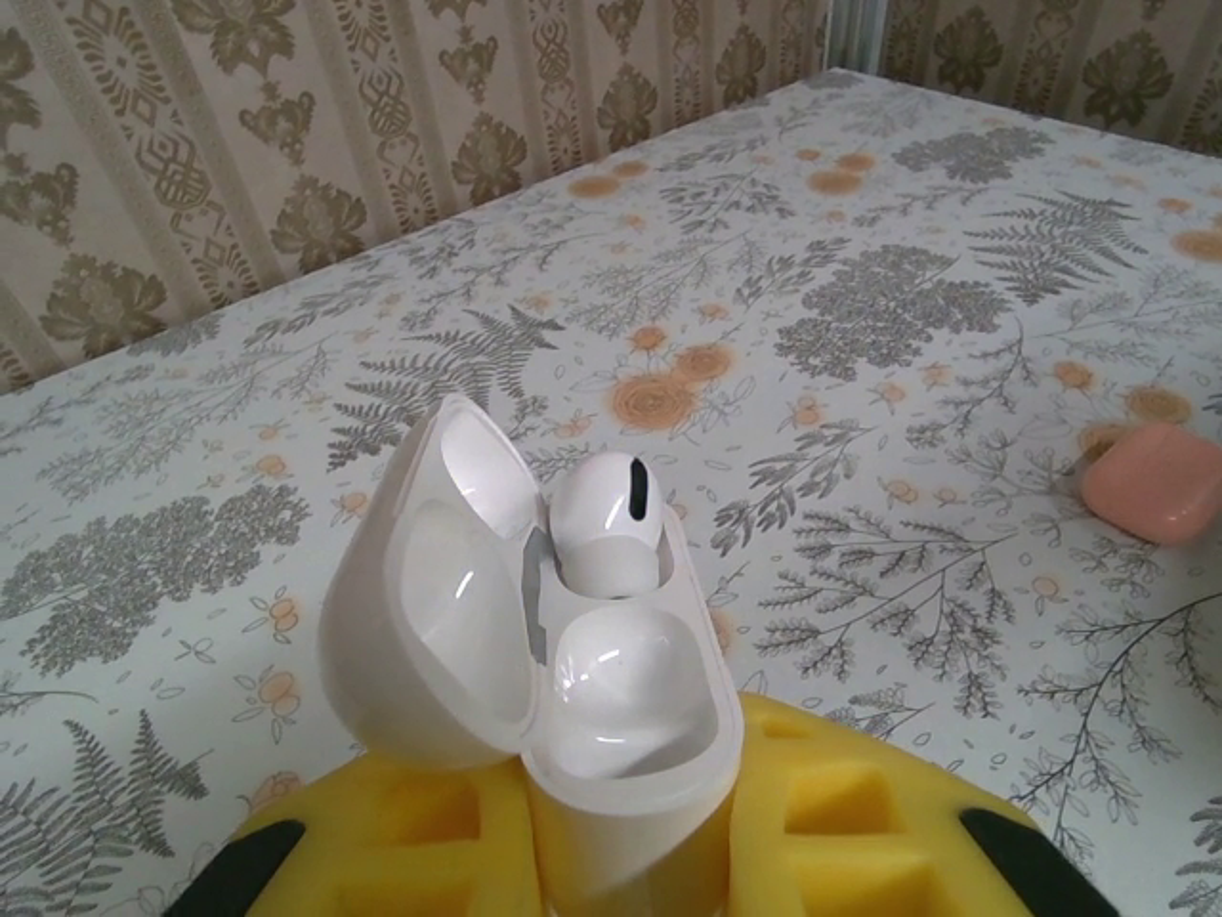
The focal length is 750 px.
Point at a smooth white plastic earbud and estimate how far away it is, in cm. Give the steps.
Location: (610, 520)
Edge pixels: (550, 522), (660, 528)
Apparent span = √((660 - 550)² + (528 - 522)²) = 110 px
Actual span ≈ 1.4 cm
Distance from the camera = focal length · actual span / apparent span = 750 · 1.4 / 110 = 9.5 cm
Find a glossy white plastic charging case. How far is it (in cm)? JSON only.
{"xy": [640, 763], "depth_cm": 6.9}
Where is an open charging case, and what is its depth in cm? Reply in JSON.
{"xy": [573, 652], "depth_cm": 7.7}
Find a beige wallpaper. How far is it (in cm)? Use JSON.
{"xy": [285, 117], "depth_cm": 46.6}
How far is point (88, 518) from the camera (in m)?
0.35
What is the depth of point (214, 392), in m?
0.42
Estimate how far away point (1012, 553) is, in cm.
29.8
